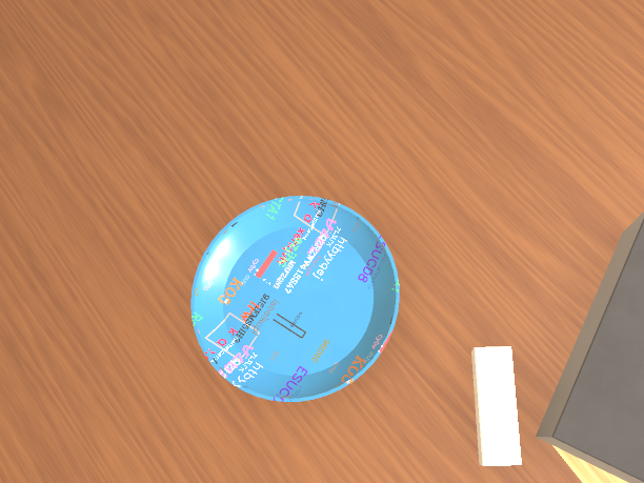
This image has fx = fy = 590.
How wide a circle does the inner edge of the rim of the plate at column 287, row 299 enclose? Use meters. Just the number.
0.146

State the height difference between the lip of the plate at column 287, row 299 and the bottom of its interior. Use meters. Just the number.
0.014

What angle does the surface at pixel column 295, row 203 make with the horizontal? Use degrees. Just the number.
42

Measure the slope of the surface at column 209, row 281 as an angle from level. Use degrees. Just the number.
38

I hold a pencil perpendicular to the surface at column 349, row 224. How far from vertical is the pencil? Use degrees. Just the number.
39

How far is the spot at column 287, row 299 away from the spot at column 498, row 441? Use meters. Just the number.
0.177

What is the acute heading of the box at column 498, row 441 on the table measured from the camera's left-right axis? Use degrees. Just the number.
90

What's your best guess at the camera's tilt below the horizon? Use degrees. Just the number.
69

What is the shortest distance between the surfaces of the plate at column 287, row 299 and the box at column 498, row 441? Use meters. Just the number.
0.055

